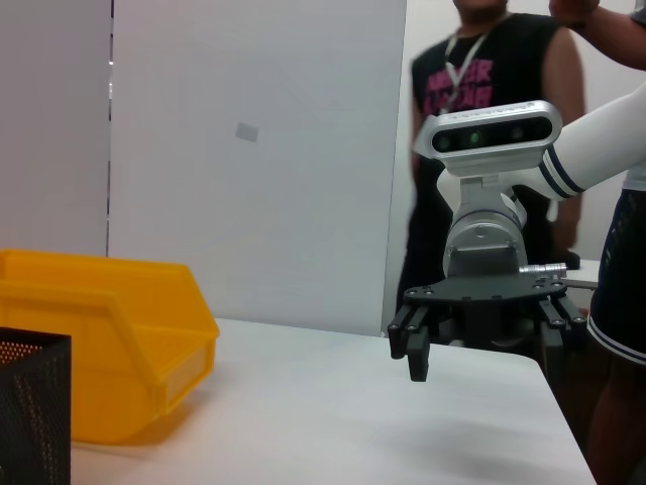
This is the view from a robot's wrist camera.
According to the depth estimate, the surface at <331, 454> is 49.1 centimetres from the camera.
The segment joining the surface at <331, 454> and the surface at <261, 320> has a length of 41.1 centimetres.
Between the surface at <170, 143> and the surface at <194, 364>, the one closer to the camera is the surface at <194, 364>.
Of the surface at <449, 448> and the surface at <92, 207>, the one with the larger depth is the surface at <92, 207>.
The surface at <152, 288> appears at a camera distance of 57.3 centimetres.
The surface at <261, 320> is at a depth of 88.8 centimetres.
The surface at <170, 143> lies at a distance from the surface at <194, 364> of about 45.4 centimetres.
